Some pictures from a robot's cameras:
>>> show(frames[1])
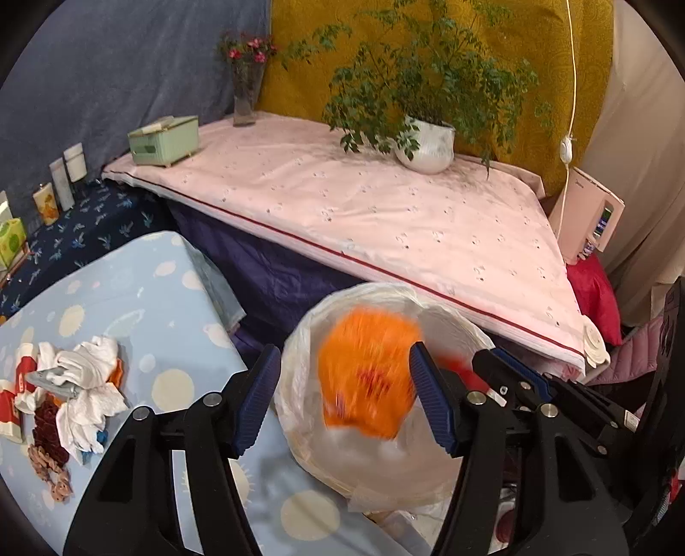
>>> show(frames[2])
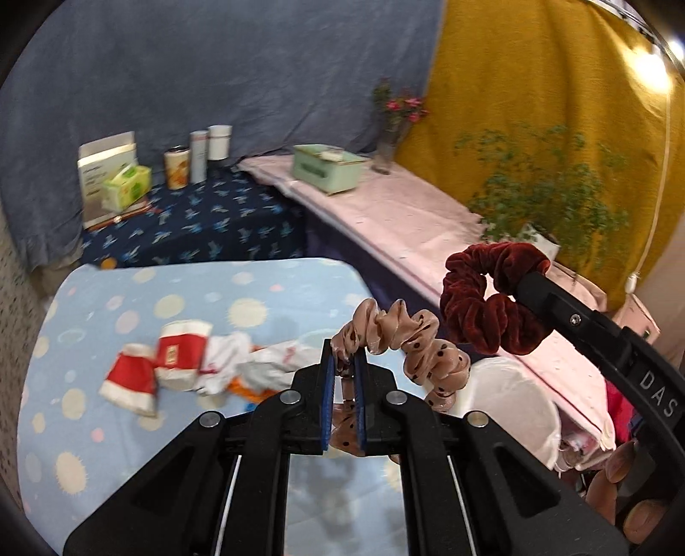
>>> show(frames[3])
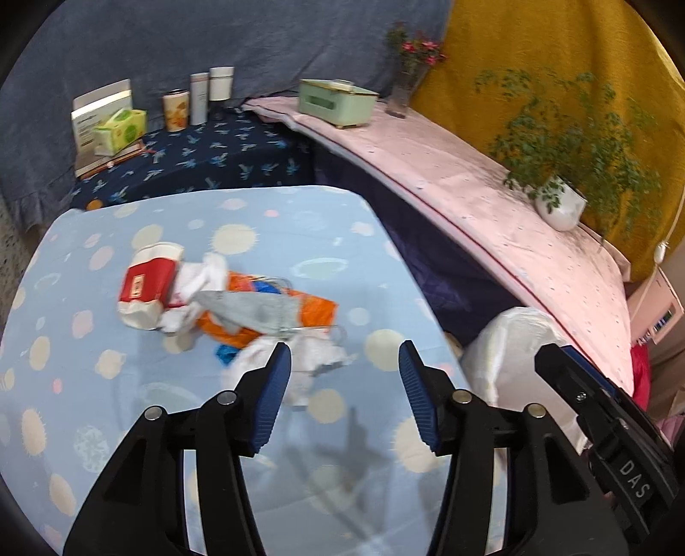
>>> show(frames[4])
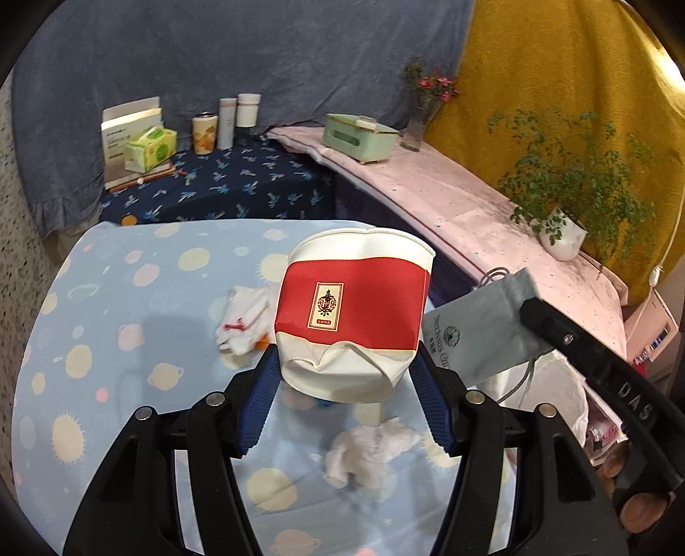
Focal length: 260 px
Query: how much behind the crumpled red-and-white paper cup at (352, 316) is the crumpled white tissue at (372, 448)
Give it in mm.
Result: about 105 mm
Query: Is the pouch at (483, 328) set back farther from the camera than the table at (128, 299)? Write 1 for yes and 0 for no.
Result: 0
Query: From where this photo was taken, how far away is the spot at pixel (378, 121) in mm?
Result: about 1089 mm
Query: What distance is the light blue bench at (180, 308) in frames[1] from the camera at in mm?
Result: about 288 mm
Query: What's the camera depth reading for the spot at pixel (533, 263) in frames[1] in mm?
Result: about 398 mm
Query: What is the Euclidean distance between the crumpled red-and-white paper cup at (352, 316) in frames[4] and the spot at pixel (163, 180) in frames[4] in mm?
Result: about 712 mm
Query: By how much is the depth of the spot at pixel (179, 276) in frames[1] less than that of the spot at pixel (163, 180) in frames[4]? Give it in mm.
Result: 226 mm
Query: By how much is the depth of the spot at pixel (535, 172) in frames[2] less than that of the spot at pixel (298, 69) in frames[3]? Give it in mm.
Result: 115 mm
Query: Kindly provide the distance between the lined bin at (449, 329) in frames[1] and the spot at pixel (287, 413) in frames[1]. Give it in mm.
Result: about 220 mm
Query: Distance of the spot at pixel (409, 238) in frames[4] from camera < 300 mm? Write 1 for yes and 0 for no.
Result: 1
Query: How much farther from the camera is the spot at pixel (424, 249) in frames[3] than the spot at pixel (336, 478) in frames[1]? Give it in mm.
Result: 510 mm
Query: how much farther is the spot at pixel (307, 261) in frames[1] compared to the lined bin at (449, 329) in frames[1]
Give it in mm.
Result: about 76 mm
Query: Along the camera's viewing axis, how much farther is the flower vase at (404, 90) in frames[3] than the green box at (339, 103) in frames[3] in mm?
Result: about 310 mm
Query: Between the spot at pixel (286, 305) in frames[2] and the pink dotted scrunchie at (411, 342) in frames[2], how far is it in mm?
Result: about 350 mm
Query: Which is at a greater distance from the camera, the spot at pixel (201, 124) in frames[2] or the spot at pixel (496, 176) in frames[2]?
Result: the spot at pixel (201, 124) in frames[2]
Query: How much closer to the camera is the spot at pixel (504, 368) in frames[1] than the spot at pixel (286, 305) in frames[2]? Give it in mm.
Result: 304 mm
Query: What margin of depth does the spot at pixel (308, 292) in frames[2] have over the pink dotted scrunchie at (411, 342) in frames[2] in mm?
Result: about 365 mm
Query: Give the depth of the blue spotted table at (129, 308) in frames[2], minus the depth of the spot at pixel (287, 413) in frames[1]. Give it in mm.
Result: 128 mm
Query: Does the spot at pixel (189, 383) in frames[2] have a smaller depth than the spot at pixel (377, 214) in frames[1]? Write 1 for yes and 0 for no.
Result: 1
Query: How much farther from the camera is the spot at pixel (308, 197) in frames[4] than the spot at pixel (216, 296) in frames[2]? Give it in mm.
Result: 390 mm
